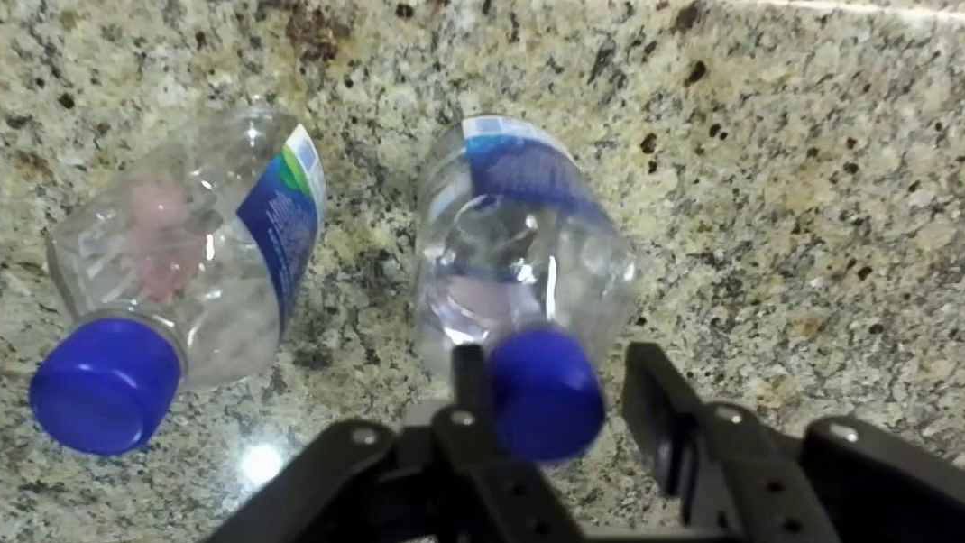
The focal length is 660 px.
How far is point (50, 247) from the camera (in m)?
0.189
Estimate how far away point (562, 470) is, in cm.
41.4
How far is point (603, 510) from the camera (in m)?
0.434
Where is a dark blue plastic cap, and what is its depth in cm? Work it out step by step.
Location: (104, 384)
Edge pixels: (64, 444), (147, 326)
Apparent size = √((147 − 64)² + (444 − 326)²) = 144 px
Physical size ≈ 3.4 cm
Depth = focal length × physical size / apparent size = 660 × 3.4 / 144 = 15.6 cm
